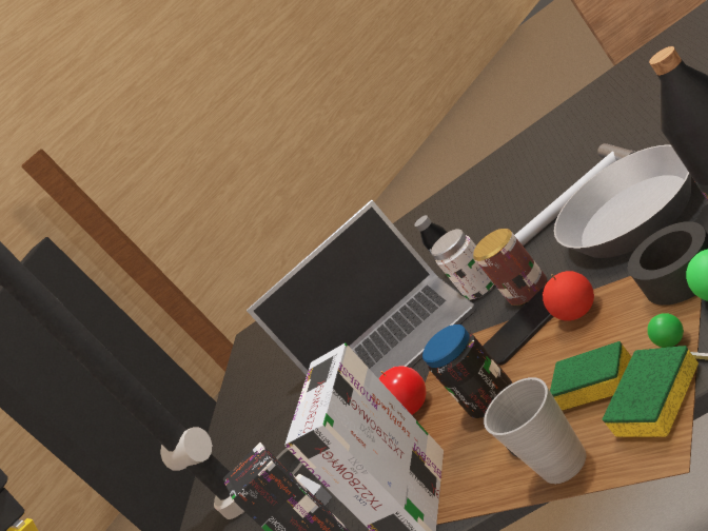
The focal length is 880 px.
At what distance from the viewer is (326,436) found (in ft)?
3.430

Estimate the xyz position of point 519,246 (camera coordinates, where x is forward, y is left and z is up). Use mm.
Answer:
(1389, -263, 31)

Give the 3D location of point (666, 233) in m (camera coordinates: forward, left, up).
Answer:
(1.200, -0.429, 0.044)

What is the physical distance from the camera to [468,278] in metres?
1.507

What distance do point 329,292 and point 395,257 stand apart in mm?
143

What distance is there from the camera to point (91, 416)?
7.289ft

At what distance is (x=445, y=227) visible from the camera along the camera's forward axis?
1.884 metres

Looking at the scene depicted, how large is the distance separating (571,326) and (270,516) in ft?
1.661

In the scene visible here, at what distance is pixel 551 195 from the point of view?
1.654m

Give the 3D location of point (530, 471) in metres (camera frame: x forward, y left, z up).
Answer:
(1.089, -0.220, -0.256)

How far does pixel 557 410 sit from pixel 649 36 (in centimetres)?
170.4

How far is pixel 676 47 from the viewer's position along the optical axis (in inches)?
70.50

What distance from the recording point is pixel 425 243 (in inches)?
64.62

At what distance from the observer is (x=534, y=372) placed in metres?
1.246

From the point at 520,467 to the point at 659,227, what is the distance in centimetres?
43.4

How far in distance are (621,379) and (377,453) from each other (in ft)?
1.025

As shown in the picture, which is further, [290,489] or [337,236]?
[337,236]

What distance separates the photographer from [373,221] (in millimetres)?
1665

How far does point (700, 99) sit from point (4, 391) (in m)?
1.687
